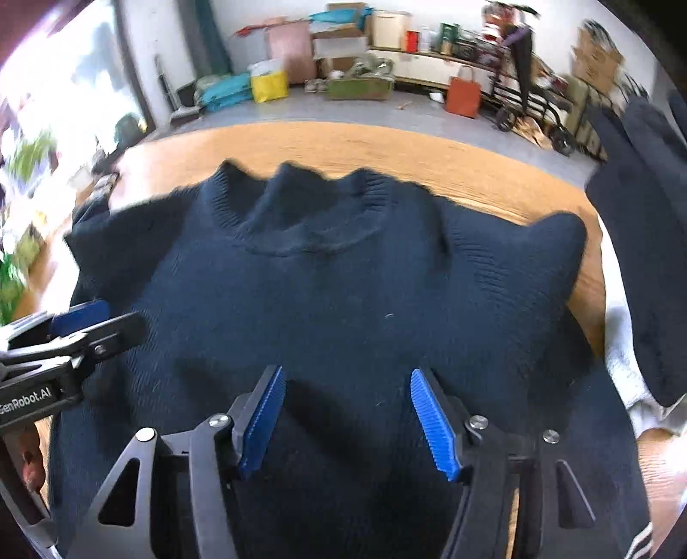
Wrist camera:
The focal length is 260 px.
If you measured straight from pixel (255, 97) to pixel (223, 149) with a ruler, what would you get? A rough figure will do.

2042mm

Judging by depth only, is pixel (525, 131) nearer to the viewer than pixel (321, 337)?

nope

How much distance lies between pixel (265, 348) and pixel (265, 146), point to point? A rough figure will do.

255mm

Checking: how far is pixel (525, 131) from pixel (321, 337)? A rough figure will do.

2025mm

